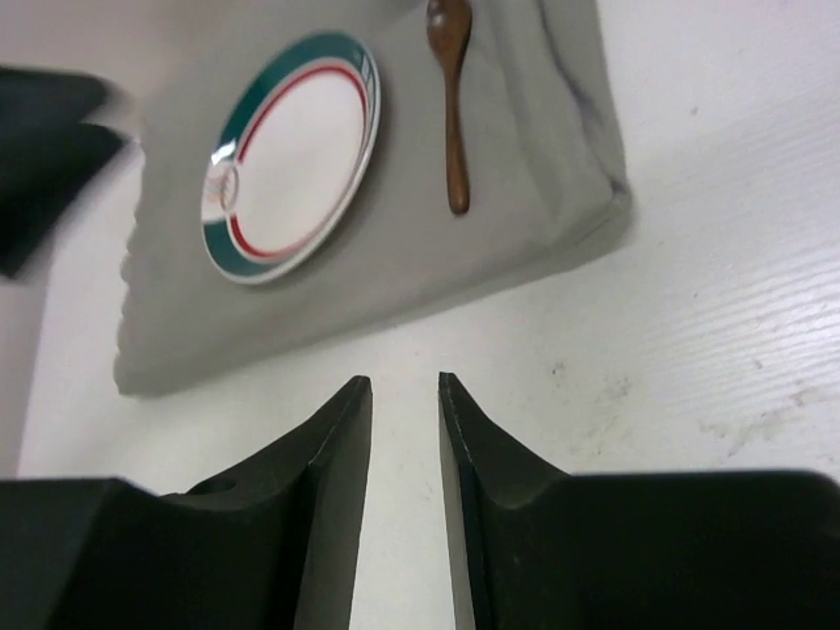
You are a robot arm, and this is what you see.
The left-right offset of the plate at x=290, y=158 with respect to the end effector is 10 centimetres to the left.
